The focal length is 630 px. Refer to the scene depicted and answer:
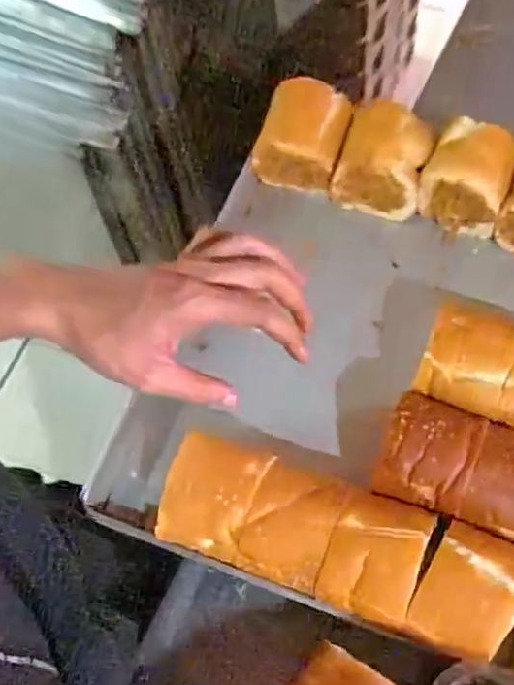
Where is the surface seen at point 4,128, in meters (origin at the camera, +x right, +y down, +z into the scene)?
(-0.335, -0.279, 0.970)

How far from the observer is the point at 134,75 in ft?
3.236

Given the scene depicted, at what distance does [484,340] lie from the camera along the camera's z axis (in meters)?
0.496

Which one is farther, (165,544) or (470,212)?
(470,212)

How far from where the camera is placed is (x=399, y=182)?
23.07 inches

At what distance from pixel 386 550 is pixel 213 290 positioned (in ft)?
0.727

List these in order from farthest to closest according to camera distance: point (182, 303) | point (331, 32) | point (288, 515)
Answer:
point (331, 32)
point (288, 515)
point (182, 303)

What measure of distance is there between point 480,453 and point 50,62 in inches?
33.39

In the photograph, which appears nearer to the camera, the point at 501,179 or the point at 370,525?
the point at 370,525

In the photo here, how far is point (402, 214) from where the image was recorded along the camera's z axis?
0.621 m

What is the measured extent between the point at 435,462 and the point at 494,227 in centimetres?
25.8

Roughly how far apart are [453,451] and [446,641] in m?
0.141

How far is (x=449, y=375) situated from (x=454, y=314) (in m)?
0.050

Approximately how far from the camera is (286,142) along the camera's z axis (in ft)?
2.018

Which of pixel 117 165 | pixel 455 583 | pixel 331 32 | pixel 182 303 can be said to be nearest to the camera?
pixel 182 303

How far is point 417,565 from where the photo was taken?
42.6 cm

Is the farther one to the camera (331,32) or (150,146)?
(331,32)

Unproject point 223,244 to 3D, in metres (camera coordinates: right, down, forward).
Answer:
(-0.018, -0.057, 0.411)

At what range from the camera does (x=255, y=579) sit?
48.4 centimetres

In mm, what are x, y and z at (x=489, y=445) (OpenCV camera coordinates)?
(180, 80, 461)

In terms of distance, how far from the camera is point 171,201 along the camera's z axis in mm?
994

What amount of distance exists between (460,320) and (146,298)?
0.260 metres

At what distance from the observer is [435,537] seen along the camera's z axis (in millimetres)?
441
